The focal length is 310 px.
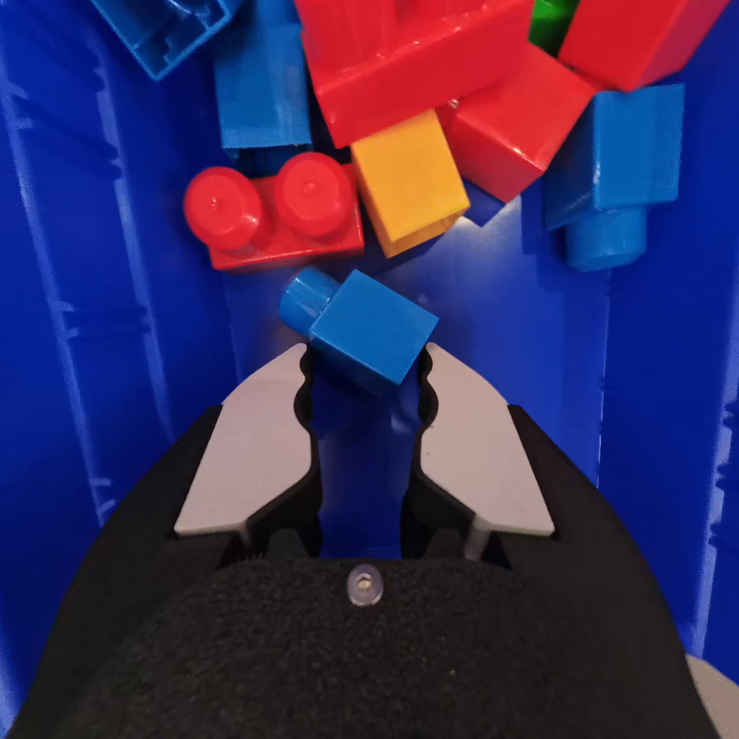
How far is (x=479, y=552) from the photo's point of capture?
6.5 centimetres

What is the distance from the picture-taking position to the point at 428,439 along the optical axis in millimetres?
80

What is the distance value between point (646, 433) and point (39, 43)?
23.4 cm

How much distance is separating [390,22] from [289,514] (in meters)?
0.130

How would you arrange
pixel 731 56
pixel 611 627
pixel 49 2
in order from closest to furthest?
pixel 611 627, pixel 49 2, pixel 731 56

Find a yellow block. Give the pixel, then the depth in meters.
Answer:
(408,180), 0.111 meters

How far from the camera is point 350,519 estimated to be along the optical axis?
16.8 centimetres

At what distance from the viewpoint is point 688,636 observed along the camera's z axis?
0.412 feet

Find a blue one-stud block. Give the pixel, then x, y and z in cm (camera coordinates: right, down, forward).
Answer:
(368,331), at (0.0, -1.4, 11.4)

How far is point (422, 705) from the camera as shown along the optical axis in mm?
38

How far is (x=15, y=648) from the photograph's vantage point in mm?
66

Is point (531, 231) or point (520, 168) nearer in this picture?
point (520, 168)

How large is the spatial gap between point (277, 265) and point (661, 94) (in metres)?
0.153

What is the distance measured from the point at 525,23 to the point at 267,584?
149 mm

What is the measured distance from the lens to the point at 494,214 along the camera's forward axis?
5.63 inches

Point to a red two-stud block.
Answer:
(276, 216)

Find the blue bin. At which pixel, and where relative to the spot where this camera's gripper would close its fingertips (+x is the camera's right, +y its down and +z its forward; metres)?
[100, 280], offset (-0.074, -0.015, -0.057)

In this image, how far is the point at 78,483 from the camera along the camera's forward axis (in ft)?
0.260

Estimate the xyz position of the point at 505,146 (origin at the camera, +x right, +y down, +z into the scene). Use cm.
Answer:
(4.8, -7.8, 10.9)

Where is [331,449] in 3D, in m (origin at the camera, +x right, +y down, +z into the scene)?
(-0.020, 0.042, 0.161)

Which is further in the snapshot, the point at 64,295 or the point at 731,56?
the point at 731,56
